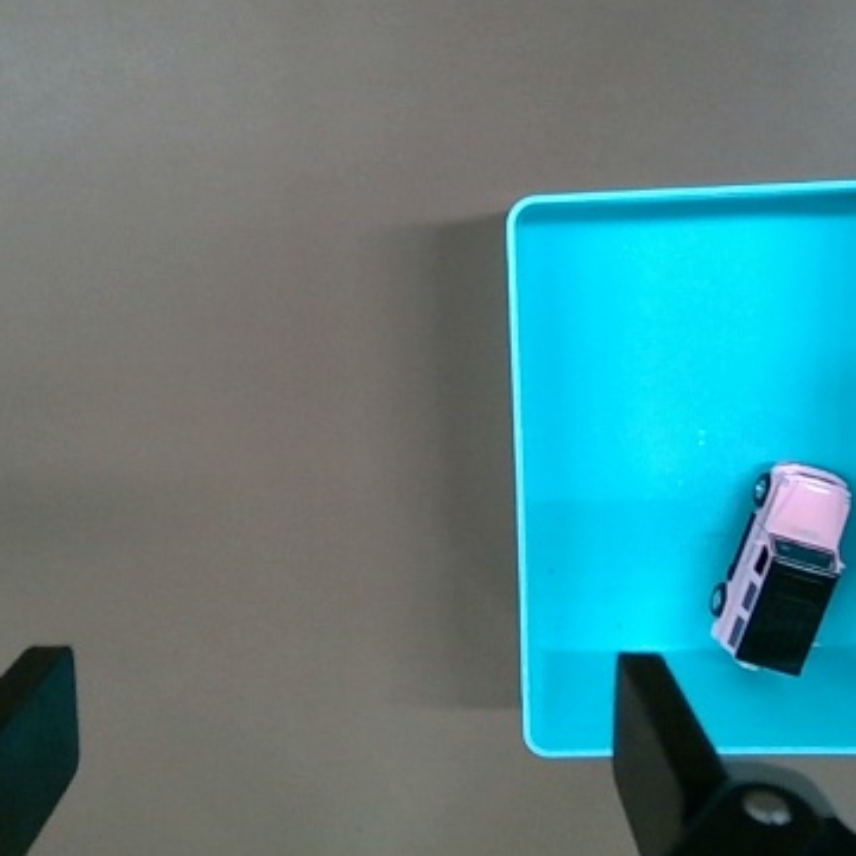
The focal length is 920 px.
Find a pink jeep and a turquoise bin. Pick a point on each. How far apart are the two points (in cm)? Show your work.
Pink jeep: at (771, 602), depth ~ 54.5 cm
Turquoise bin: at (707, 336), depth ~ 57.1 cm
Gap in the image plane ~ 16.1 cm
Depth gap = 57.1 - 54.5 = 2.6 cm
Total distance = sqrt(gap in the image plane**2 + depth gap**2) = sqrt(16.1**2 + 2.6**2) = 16.3 cm
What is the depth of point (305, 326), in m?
0.589
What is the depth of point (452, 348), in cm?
58.5
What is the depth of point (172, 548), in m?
0.625
